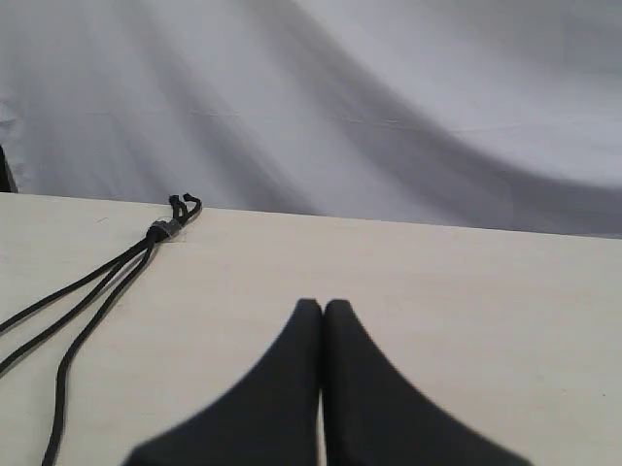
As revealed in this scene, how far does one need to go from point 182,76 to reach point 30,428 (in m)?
0.713

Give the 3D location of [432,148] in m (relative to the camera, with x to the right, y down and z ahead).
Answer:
(0.237, -0.127, 0.926)

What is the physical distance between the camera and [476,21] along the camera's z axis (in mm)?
825

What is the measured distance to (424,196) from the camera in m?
0.971

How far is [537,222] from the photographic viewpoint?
945mm

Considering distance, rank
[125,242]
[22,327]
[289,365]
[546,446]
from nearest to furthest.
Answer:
[289,365], [546,446], [22,327], [125,242]

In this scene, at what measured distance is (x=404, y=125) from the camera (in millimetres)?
916

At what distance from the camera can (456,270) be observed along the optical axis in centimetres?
57.4

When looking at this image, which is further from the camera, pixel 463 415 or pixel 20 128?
pixel 20 128

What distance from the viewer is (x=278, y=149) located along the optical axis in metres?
0.968

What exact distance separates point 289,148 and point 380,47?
0.846 feet

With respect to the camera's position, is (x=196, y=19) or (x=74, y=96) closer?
(x=196, y=19)

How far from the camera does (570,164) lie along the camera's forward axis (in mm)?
892

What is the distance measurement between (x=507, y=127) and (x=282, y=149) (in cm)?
42.8

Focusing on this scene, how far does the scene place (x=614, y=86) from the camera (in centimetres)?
82.8

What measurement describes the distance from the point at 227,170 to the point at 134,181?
0.211 m

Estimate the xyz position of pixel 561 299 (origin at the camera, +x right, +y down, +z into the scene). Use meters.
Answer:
(0.270, 0.092, 0.519)
